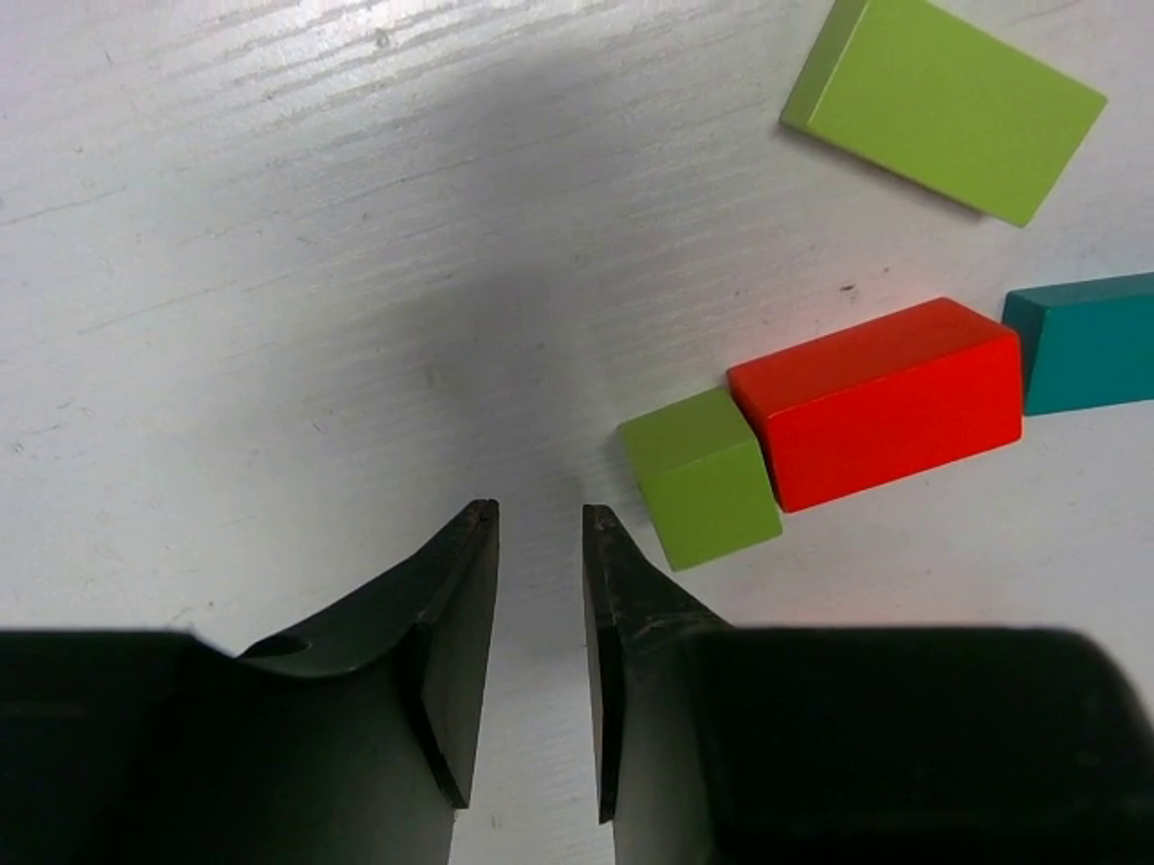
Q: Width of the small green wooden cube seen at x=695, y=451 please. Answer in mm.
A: 24 mm
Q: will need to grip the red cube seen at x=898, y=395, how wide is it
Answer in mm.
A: 33 mm
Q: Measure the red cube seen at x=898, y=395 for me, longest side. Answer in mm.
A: 51 mm
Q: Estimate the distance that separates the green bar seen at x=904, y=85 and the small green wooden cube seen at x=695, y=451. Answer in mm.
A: 74 mm
